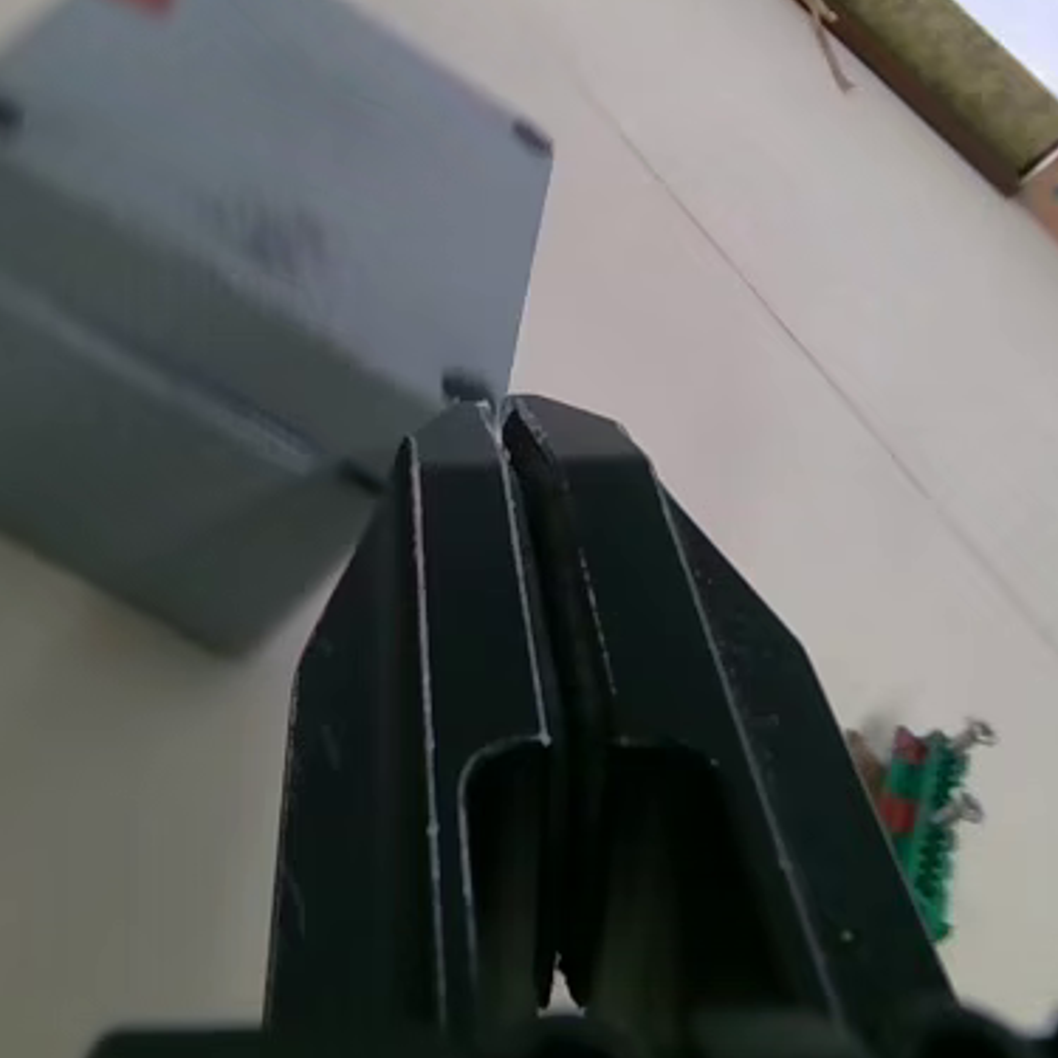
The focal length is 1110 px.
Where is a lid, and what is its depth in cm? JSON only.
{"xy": [294, 125], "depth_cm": 13.7}
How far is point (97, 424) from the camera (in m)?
0.125
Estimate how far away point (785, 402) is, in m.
0.279
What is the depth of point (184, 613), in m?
0.145
